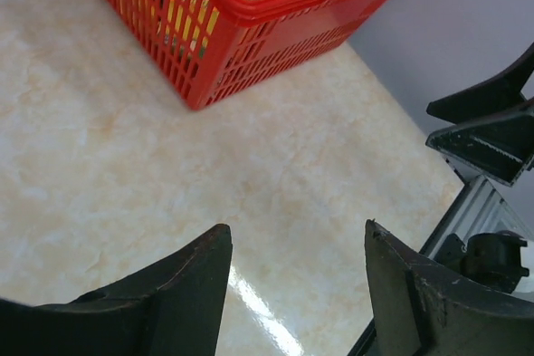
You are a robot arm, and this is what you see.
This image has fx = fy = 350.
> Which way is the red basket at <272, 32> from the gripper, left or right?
Pretty sure it's left.
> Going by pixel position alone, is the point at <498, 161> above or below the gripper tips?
The point at <498, 161> appears above the gripper tips in the photo.
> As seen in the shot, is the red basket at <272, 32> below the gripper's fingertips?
No.
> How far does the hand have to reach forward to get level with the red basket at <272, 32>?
Something like 33.4 cm.
